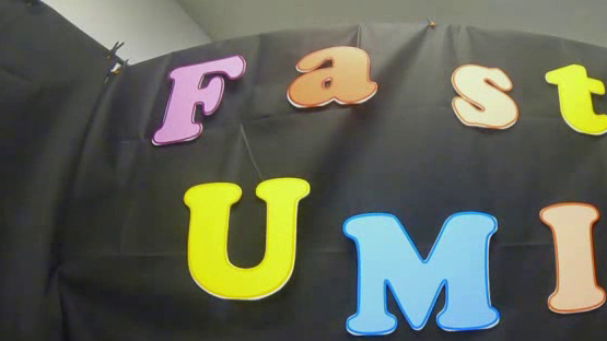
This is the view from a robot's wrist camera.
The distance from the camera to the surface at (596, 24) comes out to 147.6 cm.
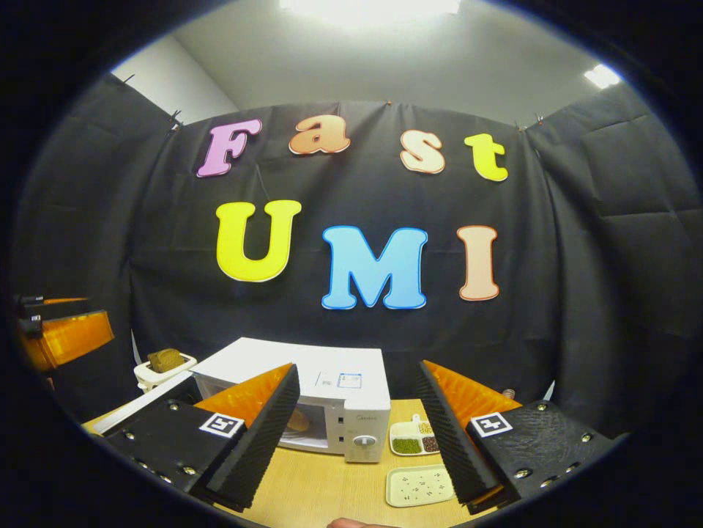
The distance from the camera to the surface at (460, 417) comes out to 7.3 cm.
